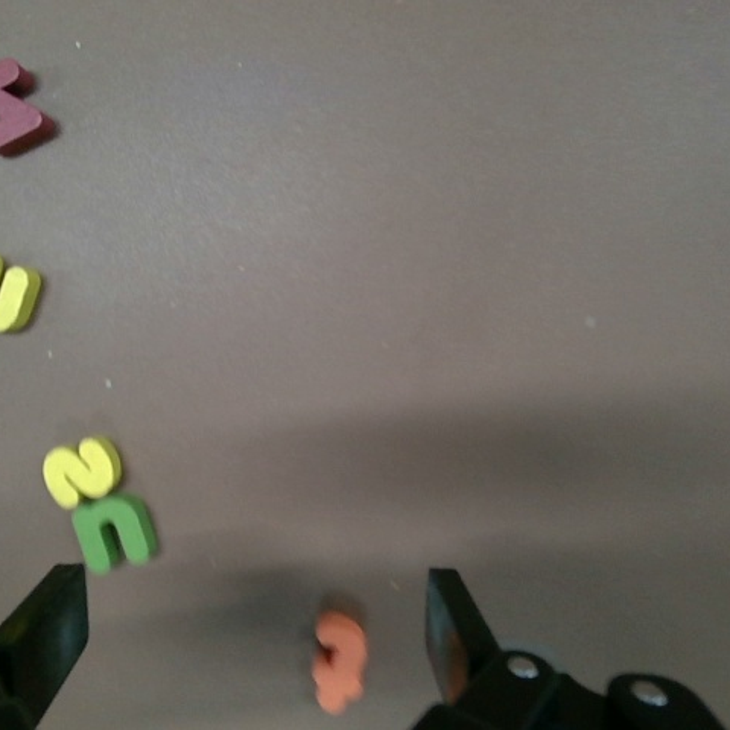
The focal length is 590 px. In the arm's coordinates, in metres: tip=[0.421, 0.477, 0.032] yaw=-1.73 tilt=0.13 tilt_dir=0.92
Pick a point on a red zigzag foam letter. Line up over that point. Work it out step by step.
Red zigzag foam letter: pixel (20, 128)
Going straight down, the gripper lands at: (280, 534)
Offset right in the picture ~ -0.082 m
Offset up in the picture ~ 0.138 m
Picture right, in the arm's axes = (cos(yaw), sin(yaw)) = (cos(-1.73), sin(-1.73)) = (-0.159, -0.987)
Picture up, in the arm's axes = (-sin(yaw), cos(yaw)) = (0.987, -0.159)
Move = offset right * picture right + offset up * picture up = -0.082 * (-0.159, -0.987) + 0.138 * (0.987, -0.159) = (0.149, 0.059) m
Target = tip + move = (0.421, 0.477) + (0.149, 0.059) = (0.570, 0.536) m
Length of the move = sqrt(0.149**2 + 0.059**2) = 0.160 m
Lined up before moving (within 0.02 m)? 0.160 >= 0.02, so no
